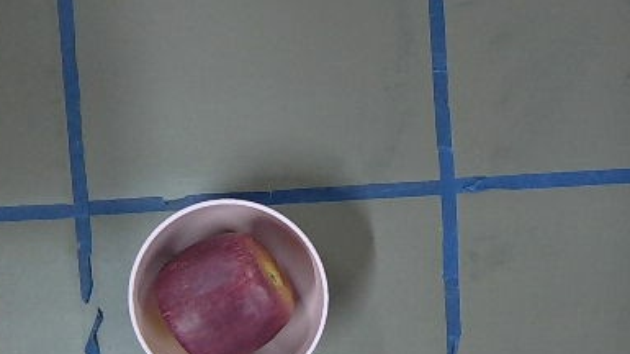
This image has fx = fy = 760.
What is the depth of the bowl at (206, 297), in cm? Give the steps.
Physical span ~ 11.8 cm
Opposite edges: (128, 297), (328, 297)
Span in pixels = 328 - 128 = 200 px
Depth = focal length * physical span / span in pixels = 760 * 11.8 / 200 = 44.8 cm
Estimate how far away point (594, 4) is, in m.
0.50
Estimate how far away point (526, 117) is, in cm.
50.2
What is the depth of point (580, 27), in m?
0.50
